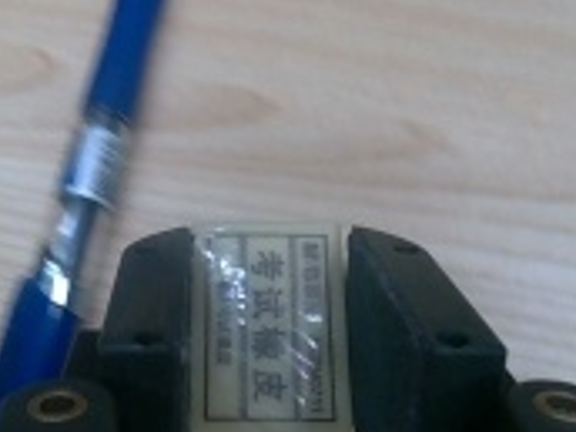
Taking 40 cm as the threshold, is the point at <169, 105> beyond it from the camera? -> No.
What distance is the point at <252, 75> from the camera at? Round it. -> 16 cm.
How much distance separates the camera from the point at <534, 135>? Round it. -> 16 cm.
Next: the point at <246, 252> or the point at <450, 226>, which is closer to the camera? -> The point at <246, 252>.
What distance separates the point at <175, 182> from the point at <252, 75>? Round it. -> 3 cm.
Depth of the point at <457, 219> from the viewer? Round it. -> 15 cm.
